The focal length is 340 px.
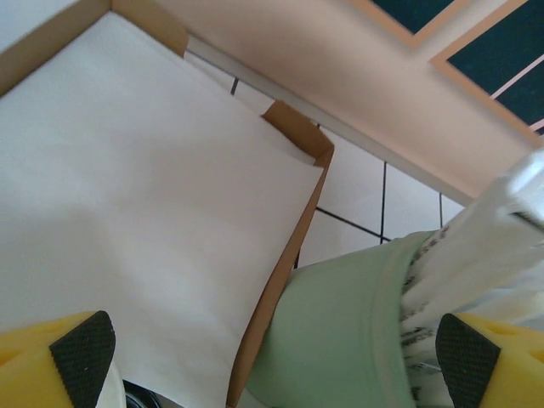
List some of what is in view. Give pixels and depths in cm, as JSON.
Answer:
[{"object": "pale-green straw holder", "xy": [339, 340], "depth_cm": 15.0}]

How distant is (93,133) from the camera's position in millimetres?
213

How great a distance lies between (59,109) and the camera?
20.8 cm

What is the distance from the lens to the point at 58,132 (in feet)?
0.67

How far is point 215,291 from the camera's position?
218mm

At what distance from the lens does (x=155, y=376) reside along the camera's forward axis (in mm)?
167

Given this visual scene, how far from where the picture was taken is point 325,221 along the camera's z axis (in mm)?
330

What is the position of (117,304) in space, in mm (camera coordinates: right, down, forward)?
(-84, 54, 184)

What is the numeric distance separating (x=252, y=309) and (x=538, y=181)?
175 mm

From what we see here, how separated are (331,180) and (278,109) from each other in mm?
107

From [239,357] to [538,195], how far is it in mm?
176

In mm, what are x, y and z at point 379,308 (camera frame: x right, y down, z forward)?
(44, 41, 135)

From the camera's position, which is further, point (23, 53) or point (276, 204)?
point (276, 204)

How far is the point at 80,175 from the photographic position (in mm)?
201

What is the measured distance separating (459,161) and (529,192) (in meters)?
0.37

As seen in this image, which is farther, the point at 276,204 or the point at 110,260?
the point at 276,204

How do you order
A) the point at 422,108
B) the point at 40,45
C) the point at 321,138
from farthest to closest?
the point at 422,108 → the point at 321,138 → the point at 40,45

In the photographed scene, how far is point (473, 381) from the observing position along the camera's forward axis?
7.9cm
